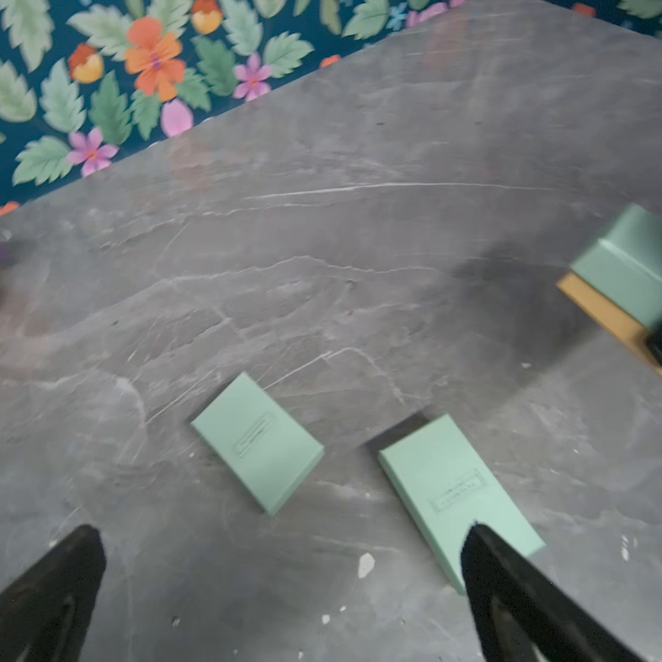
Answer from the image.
how far forward must the claw go to be level with the mint-green box seen at <451, 492>
Use a full sentence.
Answer: The along-axis distance from the fingertips to the mint-green box seen at <451, 492> works out to 8.9 centimetres.
Sideways distance, fingertips to the mint-green box seen at <451, 492>? Use a full sentence.
Answer: The lateral offset of the mint-green box seen at <451, 492> from the gripper fingertips is 9.3 centimetres right.
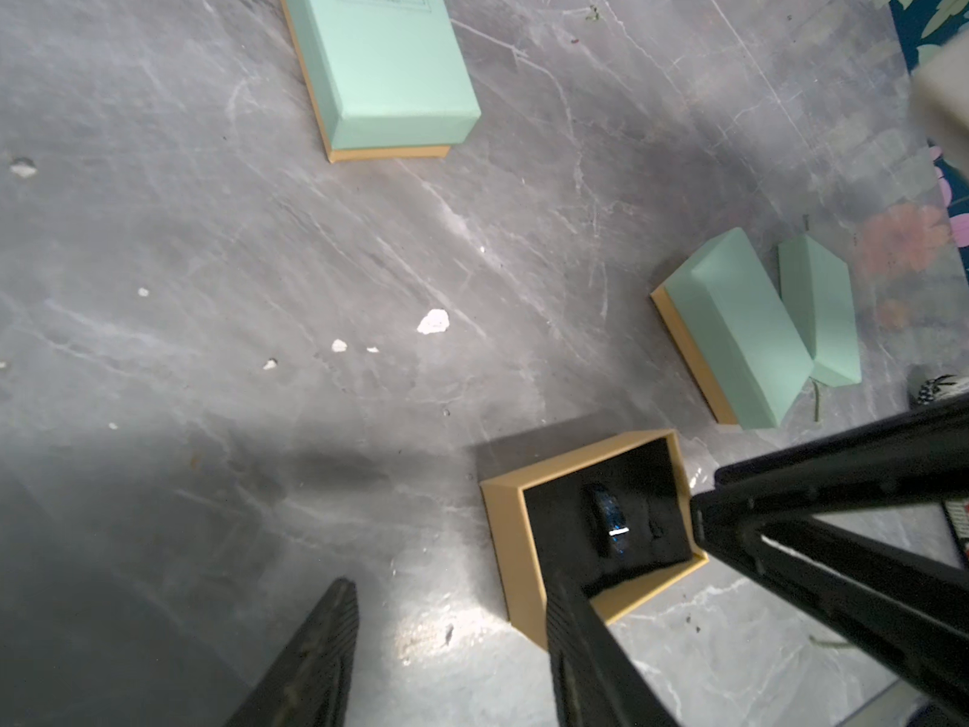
how far forward must the claw go to be level with the mint-green box seen at <388, 82>
Use a full sentence.
Answer: The along-axis distance from the fingertips to the mint-green box seen at <388, 82> works out to 9.0 centimetres.
Sideways distance, fingertips to the mint-green box seen at <388, 82>? Use a full sentence.
Answer: The lateral offset of the mint-green box seen at <388, 82> from the gripper fingertips is 2.2 centimetres left.
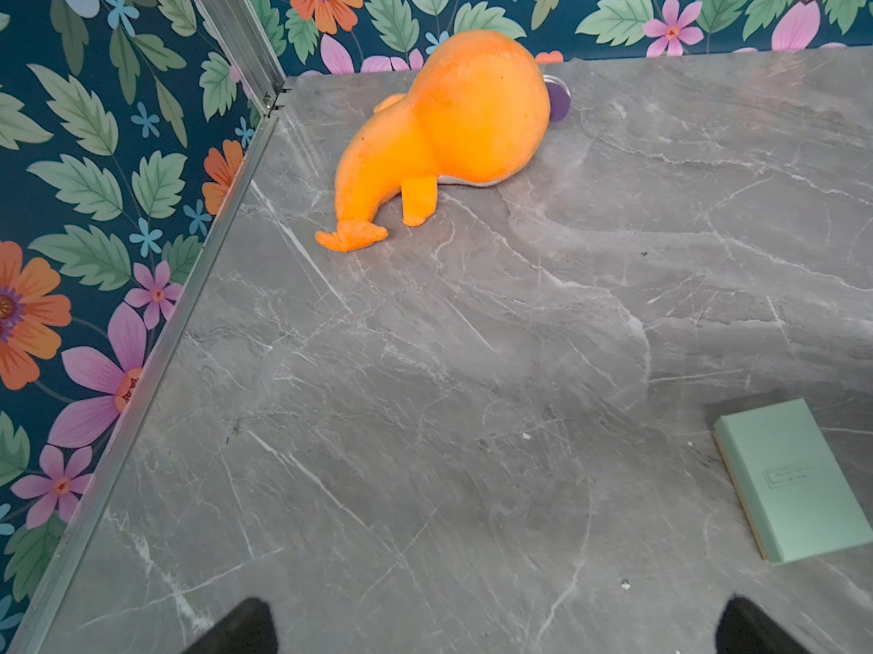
how far forward must the claw go to be level with the mint-green box seen at <794, 493>
Use a full sentence.
Answer: The along-axis distance from the fingertips to the mint-green box seen at <794, 493> works out to 14.2 centimetres.
Sideways distance, fingertips to the mint-green box seen at <794, 493>? Use a full sentence.
Answer: The lateral offset of the mint-green box seen at <794, 493> from the gripper fingertips is 16.9 centimetres right.
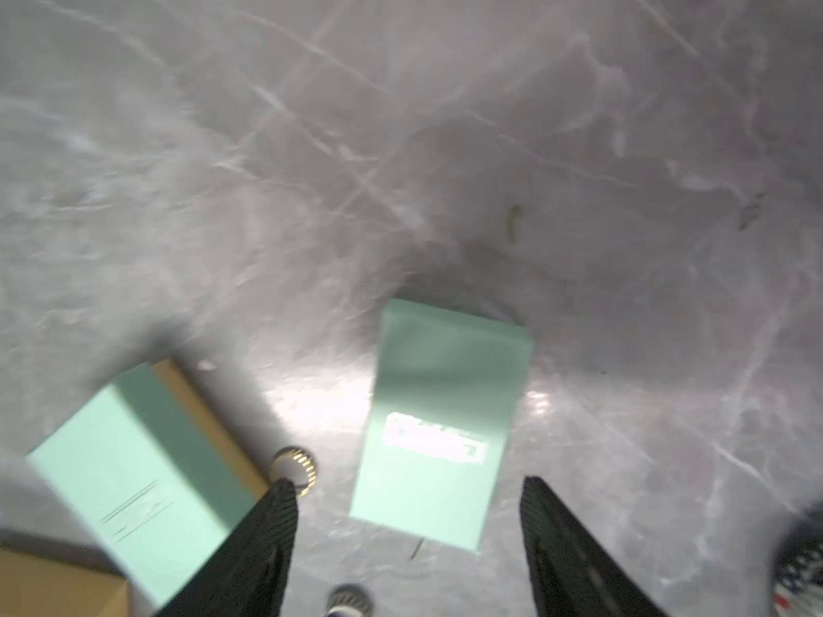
how far forward must the claw go to be level with the tan box seen at <10, 583>
Use a full sentence.
Answer: The along-axis distance from the fingertips to the tan box seen at <10, 583> works out to 2.9 centimetres.
Sideways distance, fingertips to the tan box seen at <10, 583>? Use a full sentence.
Answer: The lateral offset of the tan box seen at <10, 583> from the gripper fingertips is 18.6 centimetres left.
